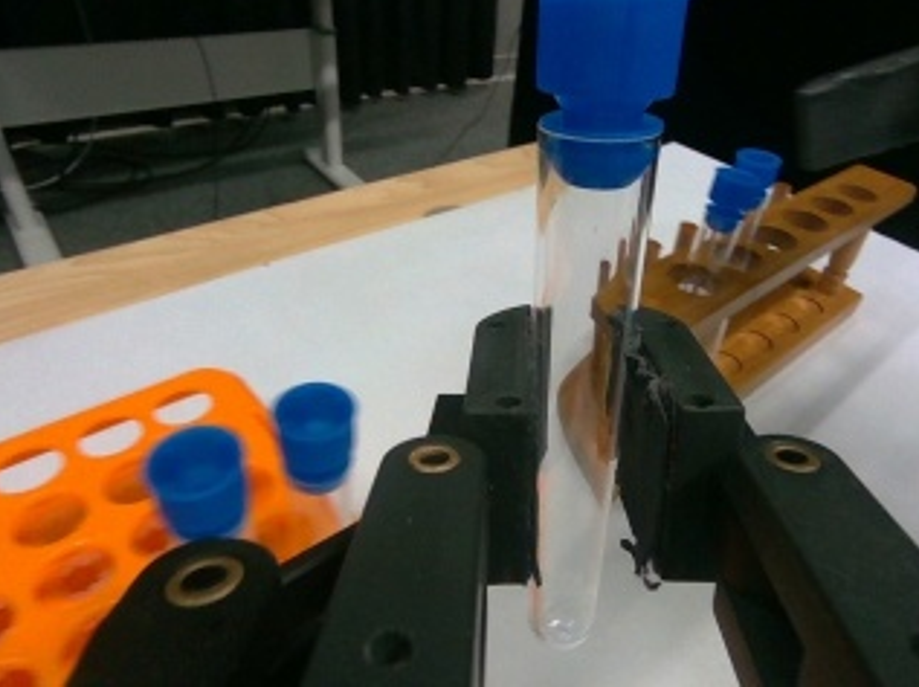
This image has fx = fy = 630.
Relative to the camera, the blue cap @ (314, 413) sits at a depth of 12.7 cm.
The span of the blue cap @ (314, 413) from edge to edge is 1.3 cm.
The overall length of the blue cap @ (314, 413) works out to 2.2 cm.
